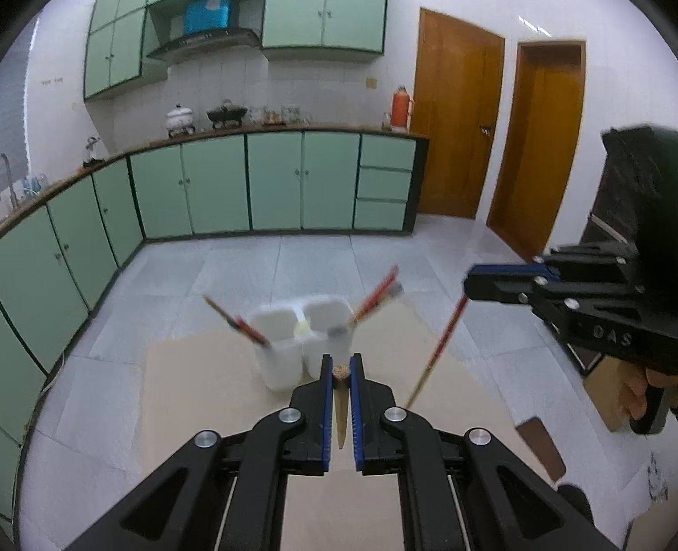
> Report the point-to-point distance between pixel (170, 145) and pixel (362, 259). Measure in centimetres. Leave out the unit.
152.8
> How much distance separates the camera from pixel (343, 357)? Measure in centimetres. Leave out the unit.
42.2
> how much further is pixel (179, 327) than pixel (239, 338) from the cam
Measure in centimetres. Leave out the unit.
65.5
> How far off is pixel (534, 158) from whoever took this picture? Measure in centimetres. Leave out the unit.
182.6
